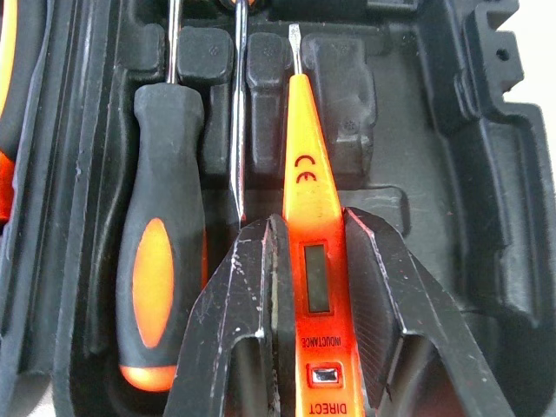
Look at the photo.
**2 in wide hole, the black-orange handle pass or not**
yes

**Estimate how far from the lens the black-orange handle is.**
That's 3.6 in.

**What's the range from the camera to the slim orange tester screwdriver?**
It's roughly 3.8 in from the lens.

